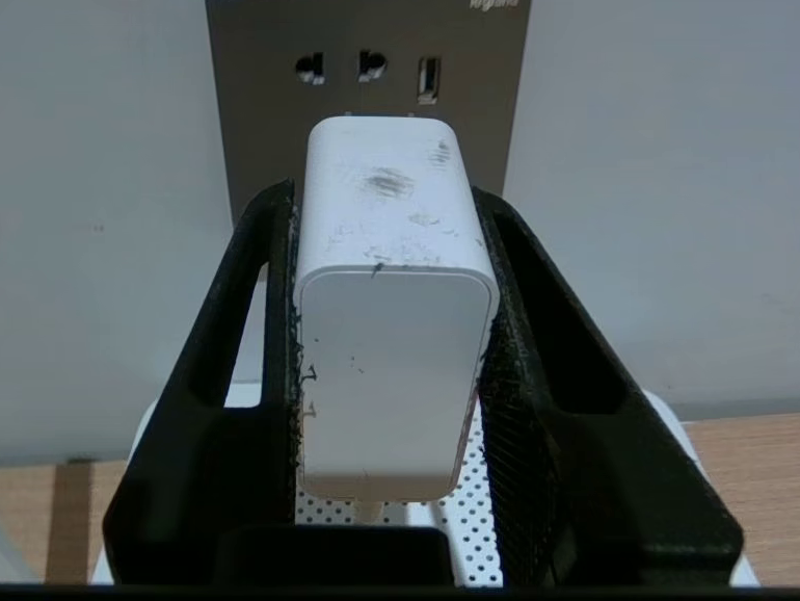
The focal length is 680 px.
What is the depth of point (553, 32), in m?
0.185
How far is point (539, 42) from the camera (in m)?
0.186
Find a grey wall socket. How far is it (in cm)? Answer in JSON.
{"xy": [374, 38], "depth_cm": 17.8}
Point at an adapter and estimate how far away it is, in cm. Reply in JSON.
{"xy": [394, 311], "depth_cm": 9.7}
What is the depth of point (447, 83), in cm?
18.5
